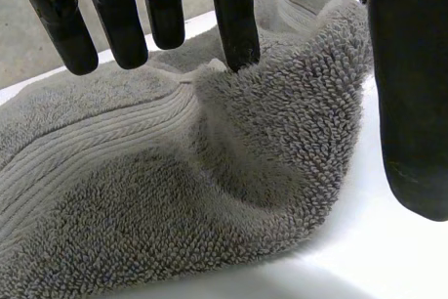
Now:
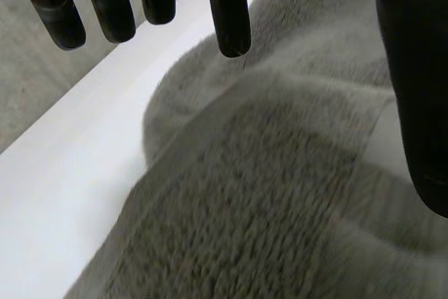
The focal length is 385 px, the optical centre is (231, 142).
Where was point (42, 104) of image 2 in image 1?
[50, 63]
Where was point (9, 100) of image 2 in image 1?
[27, 51]
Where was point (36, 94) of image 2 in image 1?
[49, 55]
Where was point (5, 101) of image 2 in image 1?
[24, 51]
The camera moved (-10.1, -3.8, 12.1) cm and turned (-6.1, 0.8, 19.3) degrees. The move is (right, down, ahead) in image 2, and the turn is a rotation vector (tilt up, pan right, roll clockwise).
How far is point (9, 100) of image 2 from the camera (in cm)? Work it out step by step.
Same point in image 1: (27, 51)
Lens distortion: small
Corrected for the turn = (27, 51) rotated by (6.1, -0.8, -19.3) degrees = (-11, 83)
Parallax in x = -11 - 9 = -20 px
Pixels from centre = -11 - 231 = -242 px
Depth = (focal length * move right - pixels from centre * move ahead) / parallax = (385 * (-10.1) - (-242) * 12.1) / (-20) = (-3888.5 - (-2928.2)) / (-20) = -960.3 / (-20) = 48.0 cm
